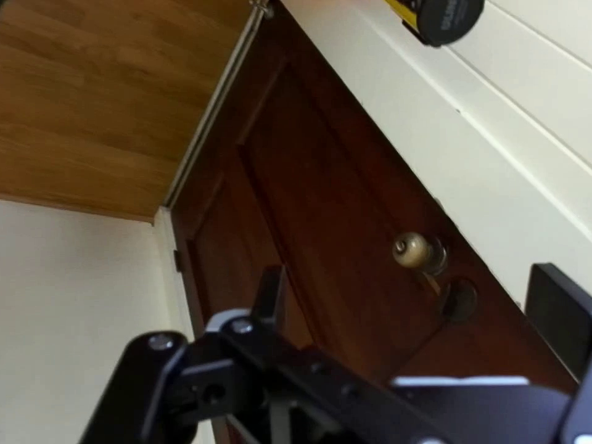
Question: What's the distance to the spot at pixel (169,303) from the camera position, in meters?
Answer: 1.58 meters

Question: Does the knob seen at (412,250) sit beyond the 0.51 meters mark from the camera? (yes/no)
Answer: Yes

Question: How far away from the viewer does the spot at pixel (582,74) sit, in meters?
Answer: 0.52 meters

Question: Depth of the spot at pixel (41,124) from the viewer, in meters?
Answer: 1.33 meters

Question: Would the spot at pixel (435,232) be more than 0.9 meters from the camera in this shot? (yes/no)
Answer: No

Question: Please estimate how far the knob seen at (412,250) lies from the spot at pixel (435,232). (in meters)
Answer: 0.06 meters

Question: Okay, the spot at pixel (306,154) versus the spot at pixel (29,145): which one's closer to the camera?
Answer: The spot at pixel (306,154)

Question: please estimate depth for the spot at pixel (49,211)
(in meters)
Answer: 1.56 meters

